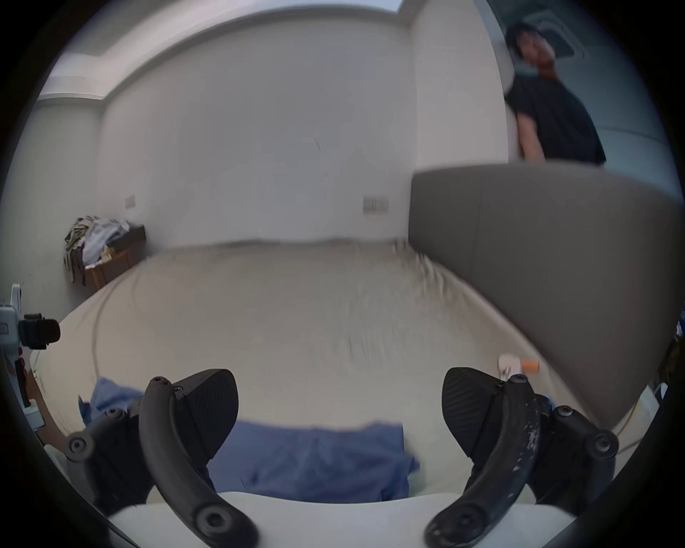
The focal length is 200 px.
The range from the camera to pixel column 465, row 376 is 71 mm.
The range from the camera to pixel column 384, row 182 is 1269 mm.
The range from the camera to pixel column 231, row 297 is 663 mm.
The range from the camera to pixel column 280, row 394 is 336 mm.
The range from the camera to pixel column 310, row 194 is 1275 mm.
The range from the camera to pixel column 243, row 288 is 724 mm.
